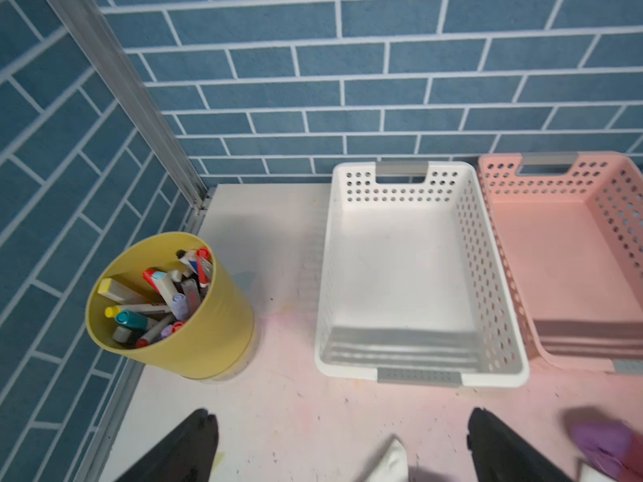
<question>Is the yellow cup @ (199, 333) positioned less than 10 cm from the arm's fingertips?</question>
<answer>no</answer>
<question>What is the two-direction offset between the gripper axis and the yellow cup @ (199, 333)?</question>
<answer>12.9 cm left, then 7.9 cm down</answer>
